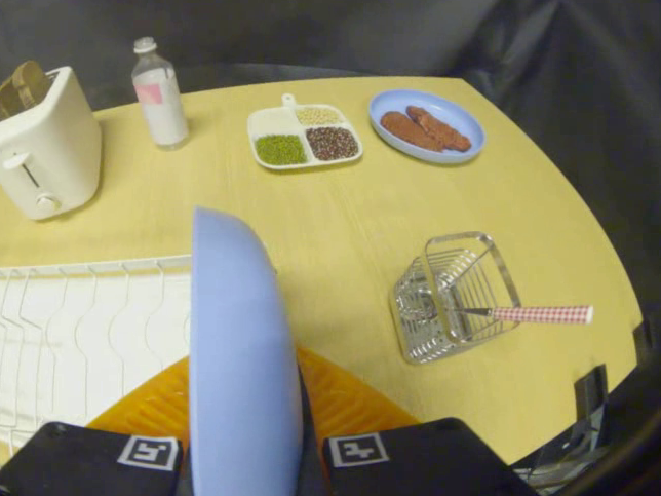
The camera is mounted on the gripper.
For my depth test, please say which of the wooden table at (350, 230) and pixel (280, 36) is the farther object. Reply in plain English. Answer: Pixel (280, 36), I'd say.
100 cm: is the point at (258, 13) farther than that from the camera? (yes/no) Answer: No
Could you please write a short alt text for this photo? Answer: A gripper holds a light blue dish above a yellow table set with kitchen items and food.
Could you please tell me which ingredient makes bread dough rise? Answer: Yeast
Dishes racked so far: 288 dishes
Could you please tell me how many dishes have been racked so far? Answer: 288 dishes
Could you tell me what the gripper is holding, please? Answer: It is holding a light blue dish, seen edge-on.
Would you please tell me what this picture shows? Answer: A gripper with orange fingers is over a yellowish table that has a white toaster, a bottle, a divided tray, a plate of browned food, a metal wire basket and a white rack.
